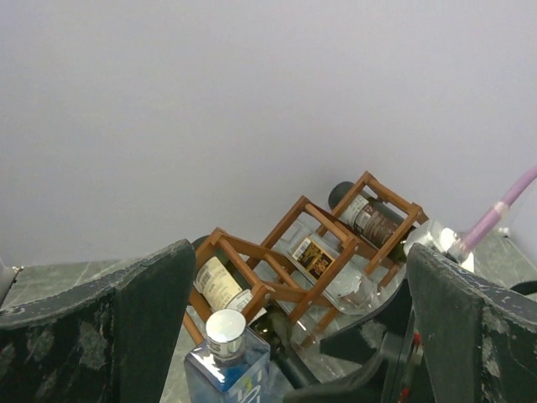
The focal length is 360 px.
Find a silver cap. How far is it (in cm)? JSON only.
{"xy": [226, 323], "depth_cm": 30.7}
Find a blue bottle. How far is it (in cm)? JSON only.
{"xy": [226, 364], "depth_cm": 31.3}
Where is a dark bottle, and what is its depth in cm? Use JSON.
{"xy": [223, 285], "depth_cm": 50.0}
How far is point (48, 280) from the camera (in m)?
0.681
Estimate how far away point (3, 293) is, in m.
0.659
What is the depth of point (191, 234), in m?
0.763
